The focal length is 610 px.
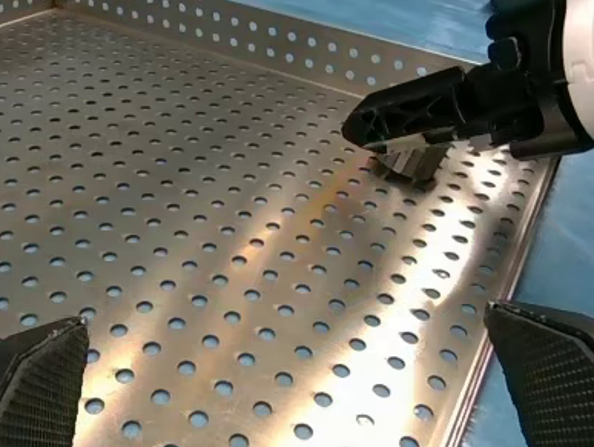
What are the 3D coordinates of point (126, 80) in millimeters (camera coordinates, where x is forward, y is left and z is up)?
(387, 110, 92)

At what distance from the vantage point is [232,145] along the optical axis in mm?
336

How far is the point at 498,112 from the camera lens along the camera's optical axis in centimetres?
26.2

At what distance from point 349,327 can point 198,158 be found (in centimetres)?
13.5

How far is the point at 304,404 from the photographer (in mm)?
204

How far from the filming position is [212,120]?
357 mm

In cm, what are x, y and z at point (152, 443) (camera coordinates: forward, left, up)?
(18.1, 4.4, -6.8)

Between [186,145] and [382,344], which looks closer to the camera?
[382,344]

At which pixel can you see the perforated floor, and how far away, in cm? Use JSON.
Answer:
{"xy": [122, 182], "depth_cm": 29.4}

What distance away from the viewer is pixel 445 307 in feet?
0.831

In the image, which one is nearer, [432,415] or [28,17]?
[432,415]

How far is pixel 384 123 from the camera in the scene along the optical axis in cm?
30.8

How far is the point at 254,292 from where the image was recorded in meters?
0.245

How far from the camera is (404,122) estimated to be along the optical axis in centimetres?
30.0

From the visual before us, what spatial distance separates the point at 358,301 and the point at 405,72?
0.191 meters

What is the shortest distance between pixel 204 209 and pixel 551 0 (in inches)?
6.37

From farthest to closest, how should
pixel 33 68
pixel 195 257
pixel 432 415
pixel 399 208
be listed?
pixel 33 68 > pixel 399 208 > pixel 195 257 > pixel 432 415

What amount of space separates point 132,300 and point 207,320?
0.100 ft
